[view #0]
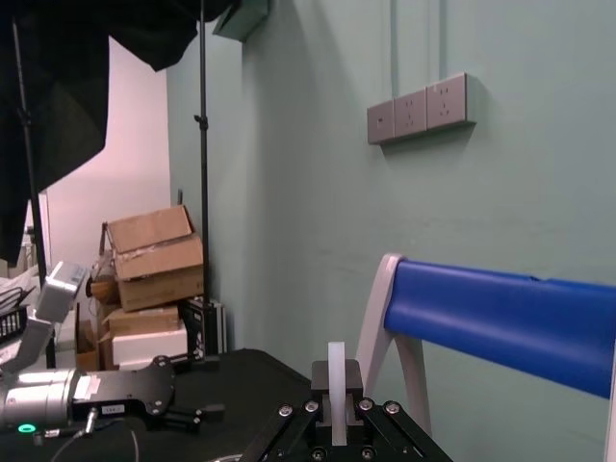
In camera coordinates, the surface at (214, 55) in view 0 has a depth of 1.78 m.
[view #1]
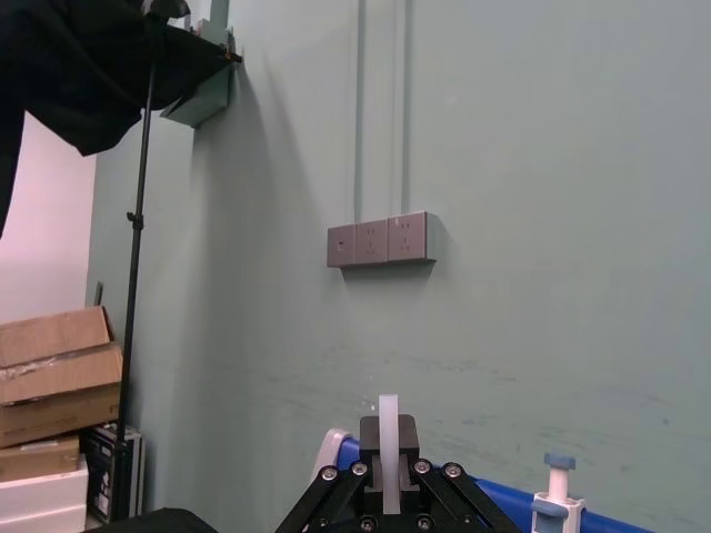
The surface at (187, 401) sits 1.45 m from the camera.
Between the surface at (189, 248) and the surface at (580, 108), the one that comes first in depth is the surface at (580, 108).
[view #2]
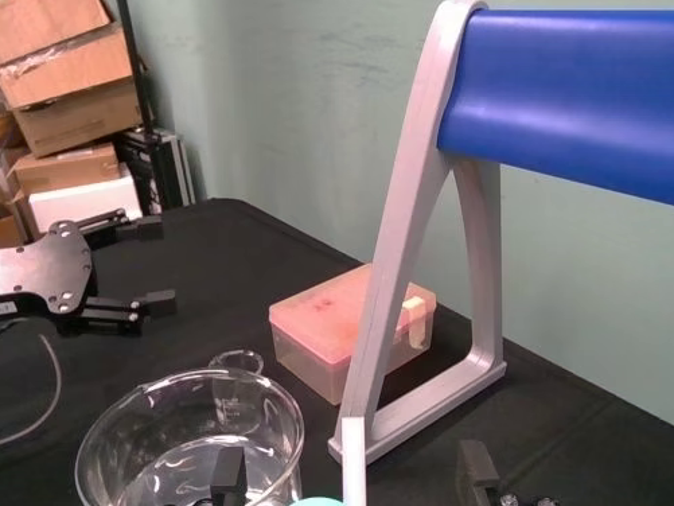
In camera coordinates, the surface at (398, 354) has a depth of 0.44 m.
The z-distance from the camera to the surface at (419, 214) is 0.30 m.
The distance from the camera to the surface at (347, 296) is 0.45 m.
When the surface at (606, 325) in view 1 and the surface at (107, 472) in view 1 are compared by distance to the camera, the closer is the surface at (606, 325) in view 1.
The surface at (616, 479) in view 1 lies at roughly 0.58 m from the camera.
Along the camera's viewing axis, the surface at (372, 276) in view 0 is 0.96 m out.
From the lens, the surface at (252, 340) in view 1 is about 1.20 m away.
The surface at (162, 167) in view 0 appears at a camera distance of 2.52 m.
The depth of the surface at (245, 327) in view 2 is 0.51 m.
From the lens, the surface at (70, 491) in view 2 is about 0.34 m away.
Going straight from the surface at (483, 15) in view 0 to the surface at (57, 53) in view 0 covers 1.15 m.
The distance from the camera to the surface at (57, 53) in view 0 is 1.10 m.
